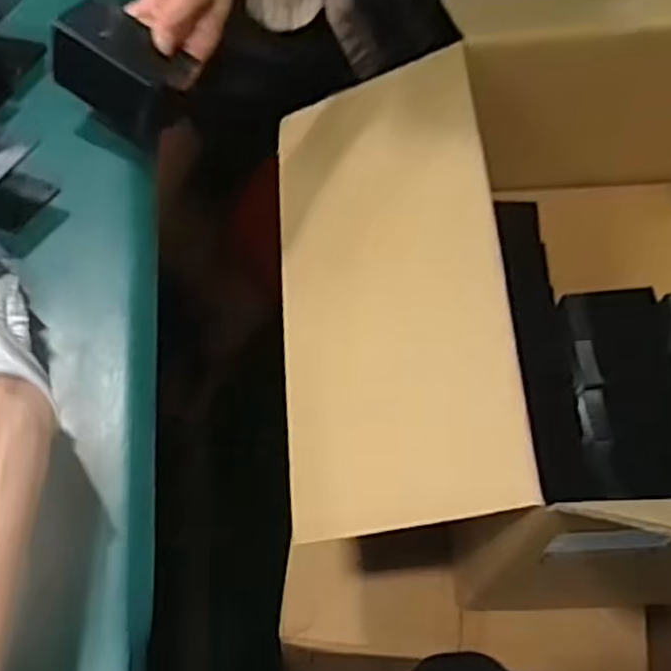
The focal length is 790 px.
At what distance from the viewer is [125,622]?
48.3 centimetres

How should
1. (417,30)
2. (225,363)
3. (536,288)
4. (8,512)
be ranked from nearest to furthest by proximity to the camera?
(8,512) < (536,288) < (417,30) < (225,363)

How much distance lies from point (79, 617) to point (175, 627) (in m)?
0.608

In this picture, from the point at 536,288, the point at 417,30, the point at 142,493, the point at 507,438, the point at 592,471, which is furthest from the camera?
the point at 417,30

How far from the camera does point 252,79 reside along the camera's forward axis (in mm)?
1055

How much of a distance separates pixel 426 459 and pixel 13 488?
1.099 ft

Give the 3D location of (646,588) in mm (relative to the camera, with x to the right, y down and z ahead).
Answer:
(334, 279, 861)

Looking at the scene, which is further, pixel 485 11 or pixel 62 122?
pixel 485 11

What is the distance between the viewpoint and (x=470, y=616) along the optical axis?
863mm

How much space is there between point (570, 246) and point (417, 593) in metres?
0.433

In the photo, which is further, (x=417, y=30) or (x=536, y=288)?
(x=417, y=30)

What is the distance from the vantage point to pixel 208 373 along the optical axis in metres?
1.161

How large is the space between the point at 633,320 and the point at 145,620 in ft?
2.015

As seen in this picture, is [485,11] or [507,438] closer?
[507,438]

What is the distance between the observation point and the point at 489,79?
0.877 metres

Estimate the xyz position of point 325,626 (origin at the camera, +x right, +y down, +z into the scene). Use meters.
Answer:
(-0.012, 0.333, 0.860)

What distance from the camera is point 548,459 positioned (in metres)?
0.816

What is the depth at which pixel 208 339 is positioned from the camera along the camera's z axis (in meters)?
1.162

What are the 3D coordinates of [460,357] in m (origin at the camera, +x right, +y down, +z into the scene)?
(0.100, 0.023, 0.671)

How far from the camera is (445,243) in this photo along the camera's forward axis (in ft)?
2.397

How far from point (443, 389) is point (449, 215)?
0.167 m

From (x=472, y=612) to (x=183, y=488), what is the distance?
0.458 metres

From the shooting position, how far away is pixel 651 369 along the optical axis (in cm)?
85.3
